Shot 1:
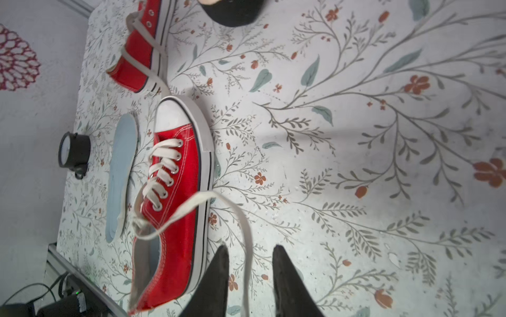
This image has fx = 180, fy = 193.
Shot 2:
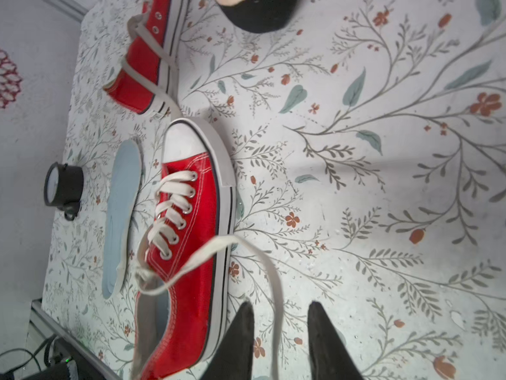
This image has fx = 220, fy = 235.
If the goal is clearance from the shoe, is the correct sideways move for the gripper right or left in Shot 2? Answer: right
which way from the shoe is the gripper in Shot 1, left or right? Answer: right
